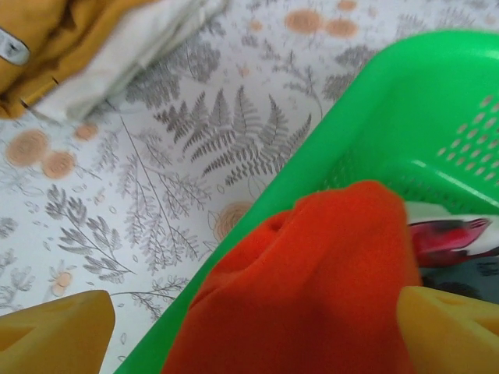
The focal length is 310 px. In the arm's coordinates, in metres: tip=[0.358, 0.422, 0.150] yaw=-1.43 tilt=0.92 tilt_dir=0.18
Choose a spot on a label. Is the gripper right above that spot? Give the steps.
Label: pixel (14, 51)
Spot straight below the gripper: (255, 303)
Offset right in the picture ~ -0.189 m
Offset up in the picture ~ 0.197 m
Picture right, in the arm's axes = (cos(yaw), sin(yaw)) = (cos(-1.43), sin(-1.43)) = (0.140, -0.990)
Picture up, in the arm's axes = (-sin(yaw), cos(yaw)) = (0.990, 0.140)
Move = offset right * picture right + offset up * picture up = -0.189 * (0.140, -0.990) + 0.197 * (0.990, 0.140) = (0.169, 0.215) m
Goal = tip + move = (0.358, 0.422) + (0.169, 0.215) = (0.527, 0.637) m
Length of the move = sqrt(0.169**2 + 0.215**2) = 0.273 m
Lined up (within 0.02 m)? 0.273 >= 0.02, so no
